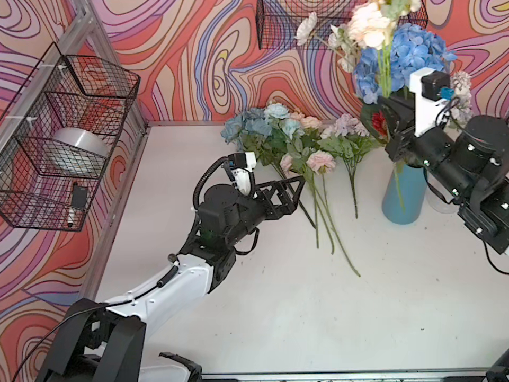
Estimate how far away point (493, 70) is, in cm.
115.5
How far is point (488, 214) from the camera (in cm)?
49.8
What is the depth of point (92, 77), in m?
0.987
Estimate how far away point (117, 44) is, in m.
1.050
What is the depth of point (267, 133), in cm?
111.4
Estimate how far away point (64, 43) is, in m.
0.873
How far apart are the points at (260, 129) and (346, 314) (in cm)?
54.2
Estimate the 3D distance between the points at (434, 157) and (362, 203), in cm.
50.1
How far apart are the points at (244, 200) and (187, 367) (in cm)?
29.5
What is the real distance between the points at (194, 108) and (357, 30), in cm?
80.2
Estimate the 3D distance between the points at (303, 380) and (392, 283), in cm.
28.6
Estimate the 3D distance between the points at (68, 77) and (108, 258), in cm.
43.3
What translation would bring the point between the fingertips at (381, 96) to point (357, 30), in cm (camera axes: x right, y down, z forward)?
-4.9, -8.3, -7.9
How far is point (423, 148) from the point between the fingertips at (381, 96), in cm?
12.6
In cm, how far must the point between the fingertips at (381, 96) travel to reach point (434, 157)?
14.6
